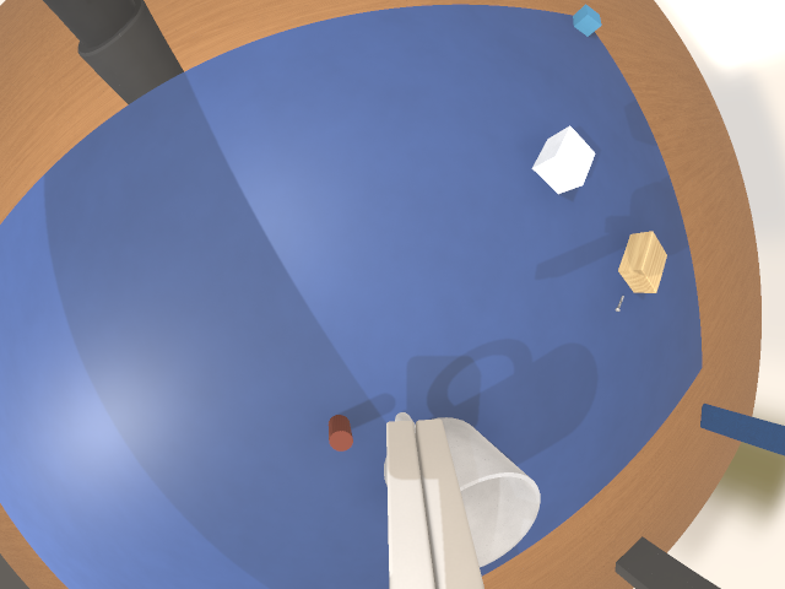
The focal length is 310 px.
the block at <643, 263> vs the cap nearest fingers: the cap
gap fingertips the mug: 15.6 cm
Euclidean distance to the block at <564, 161> from fingertips: 23.3 cm
the spot at <241, 542> left/right of gripper: left
the spot at <582, 220> horizontal offset from tool tip: right: 18.1 cm
